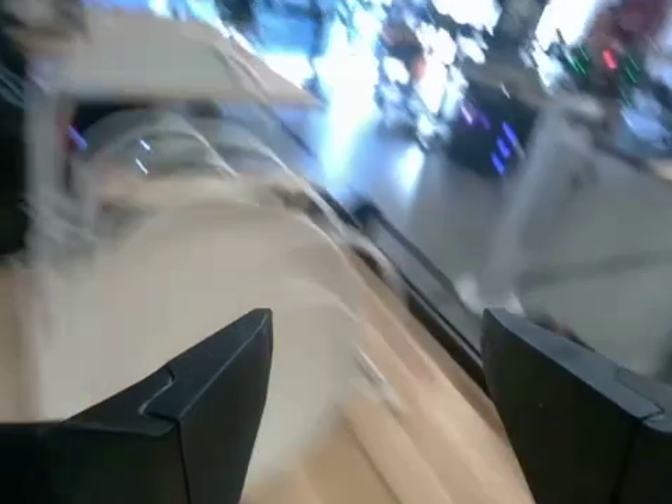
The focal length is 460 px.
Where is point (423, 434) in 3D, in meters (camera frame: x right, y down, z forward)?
(0.070, 0.146, 0.360)

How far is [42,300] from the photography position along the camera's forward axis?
1.348ft

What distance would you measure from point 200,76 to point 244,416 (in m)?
0.387

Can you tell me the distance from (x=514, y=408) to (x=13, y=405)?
1.186 ft

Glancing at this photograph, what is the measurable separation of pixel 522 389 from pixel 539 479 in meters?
0.015

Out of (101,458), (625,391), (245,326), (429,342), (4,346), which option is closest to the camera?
(101,458)

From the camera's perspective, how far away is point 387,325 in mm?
466

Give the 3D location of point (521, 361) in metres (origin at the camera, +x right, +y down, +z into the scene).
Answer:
(0.035, 0.020, 0.083)

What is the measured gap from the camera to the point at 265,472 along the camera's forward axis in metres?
0.312

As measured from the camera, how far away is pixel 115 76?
1.231 ft

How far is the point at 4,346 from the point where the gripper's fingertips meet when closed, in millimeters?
379

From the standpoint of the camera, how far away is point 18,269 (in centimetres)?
44.0

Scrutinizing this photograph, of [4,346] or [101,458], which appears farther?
[4,346]

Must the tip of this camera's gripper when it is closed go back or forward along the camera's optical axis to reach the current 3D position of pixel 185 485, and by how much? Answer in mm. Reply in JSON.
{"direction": "back", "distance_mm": 47}

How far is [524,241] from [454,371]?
1.554m

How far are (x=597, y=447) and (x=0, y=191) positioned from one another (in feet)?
1.623

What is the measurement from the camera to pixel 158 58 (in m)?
0.385

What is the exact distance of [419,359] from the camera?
1.417 feet

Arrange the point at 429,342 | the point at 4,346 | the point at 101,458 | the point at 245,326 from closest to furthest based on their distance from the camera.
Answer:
the point at 101,458, the point at 245,326, the point at 4,346, the point at 429,342

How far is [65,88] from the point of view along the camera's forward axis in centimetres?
36.5

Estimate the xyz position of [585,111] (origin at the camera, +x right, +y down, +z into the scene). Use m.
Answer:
(0.860, -0.484, 1.525)

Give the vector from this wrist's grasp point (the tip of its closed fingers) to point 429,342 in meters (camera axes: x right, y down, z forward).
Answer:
(0.081, 0.073, 0.346)

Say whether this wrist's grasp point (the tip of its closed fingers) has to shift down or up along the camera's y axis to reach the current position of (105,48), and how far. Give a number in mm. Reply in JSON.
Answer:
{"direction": "up", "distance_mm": 184}

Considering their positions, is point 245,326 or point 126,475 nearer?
point 126,475

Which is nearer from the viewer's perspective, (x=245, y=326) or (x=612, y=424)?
(x=612, y=424)

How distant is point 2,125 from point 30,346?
184mm

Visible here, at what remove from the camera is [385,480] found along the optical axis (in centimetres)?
32.2
